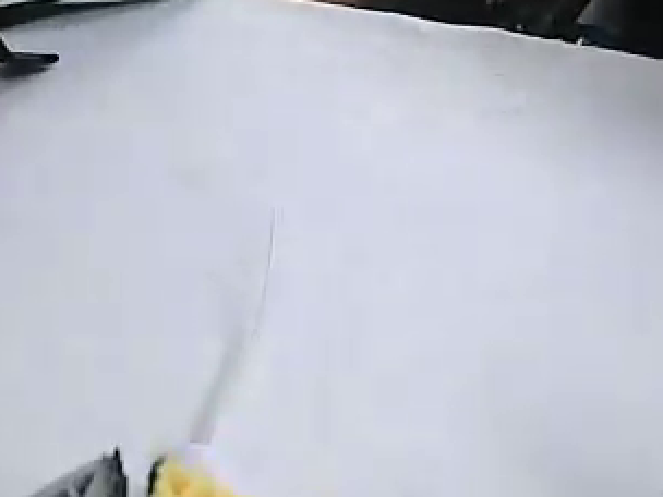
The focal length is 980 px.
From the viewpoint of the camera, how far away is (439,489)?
0.976 ft

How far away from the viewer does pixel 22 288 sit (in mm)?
351

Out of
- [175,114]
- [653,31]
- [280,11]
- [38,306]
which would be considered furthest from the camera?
[653,31]

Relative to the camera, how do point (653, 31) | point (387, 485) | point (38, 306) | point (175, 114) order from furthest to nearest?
point (653, 31) > point (175, 114) > point (38, 306) > point (387, 485)

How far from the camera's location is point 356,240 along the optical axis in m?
0.377

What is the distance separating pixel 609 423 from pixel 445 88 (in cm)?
18.9

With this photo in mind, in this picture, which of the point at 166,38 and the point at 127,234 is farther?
the point at 166,38

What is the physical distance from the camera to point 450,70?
46.5 cm

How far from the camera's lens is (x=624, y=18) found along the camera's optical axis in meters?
0.641

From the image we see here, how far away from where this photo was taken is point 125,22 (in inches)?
19.43

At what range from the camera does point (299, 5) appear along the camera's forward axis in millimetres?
508

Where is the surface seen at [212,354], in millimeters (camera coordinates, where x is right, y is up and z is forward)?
(-40, -36, 332)

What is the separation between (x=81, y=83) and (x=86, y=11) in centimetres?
6.8

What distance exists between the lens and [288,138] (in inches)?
16.68

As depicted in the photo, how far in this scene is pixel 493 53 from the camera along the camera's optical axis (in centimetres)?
47.6

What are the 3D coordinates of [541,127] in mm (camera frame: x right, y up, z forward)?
(88, 51, 434)

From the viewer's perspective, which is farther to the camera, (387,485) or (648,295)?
(648,295)

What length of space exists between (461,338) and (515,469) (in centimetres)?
5.3

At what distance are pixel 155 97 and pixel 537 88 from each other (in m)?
0.171

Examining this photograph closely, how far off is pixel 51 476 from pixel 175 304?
0.266ft

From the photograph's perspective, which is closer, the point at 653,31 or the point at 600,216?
the point at 600,216

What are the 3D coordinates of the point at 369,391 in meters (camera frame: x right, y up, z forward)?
(0.012, -0.047, 0.323)

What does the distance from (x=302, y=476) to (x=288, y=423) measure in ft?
0.066
